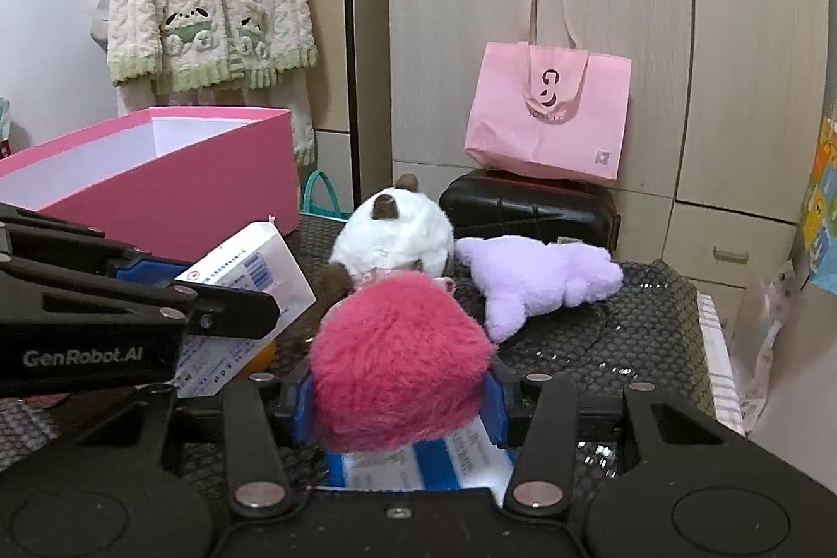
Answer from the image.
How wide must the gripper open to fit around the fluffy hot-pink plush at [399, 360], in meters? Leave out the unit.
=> 0.05
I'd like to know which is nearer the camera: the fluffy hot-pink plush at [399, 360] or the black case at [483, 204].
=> fluffy hot-pink plush
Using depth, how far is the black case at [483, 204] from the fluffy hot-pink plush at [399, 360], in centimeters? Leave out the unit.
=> 81
